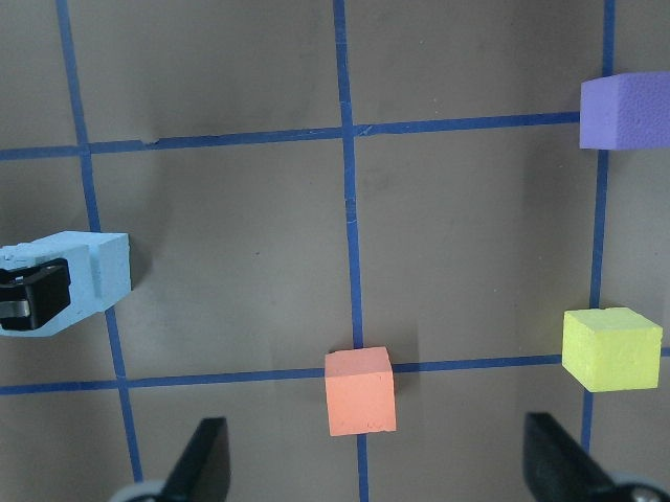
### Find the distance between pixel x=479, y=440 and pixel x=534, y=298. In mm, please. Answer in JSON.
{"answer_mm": 164}

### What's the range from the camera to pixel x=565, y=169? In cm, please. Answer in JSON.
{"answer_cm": 45.4}

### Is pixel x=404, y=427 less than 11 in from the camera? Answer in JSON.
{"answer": false}

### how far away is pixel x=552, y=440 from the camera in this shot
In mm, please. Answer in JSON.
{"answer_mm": 127}

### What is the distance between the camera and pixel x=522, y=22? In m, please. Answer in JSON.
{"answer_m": 0.426}

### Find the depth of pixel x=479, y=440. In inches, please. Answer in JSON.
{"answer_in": 20.3}

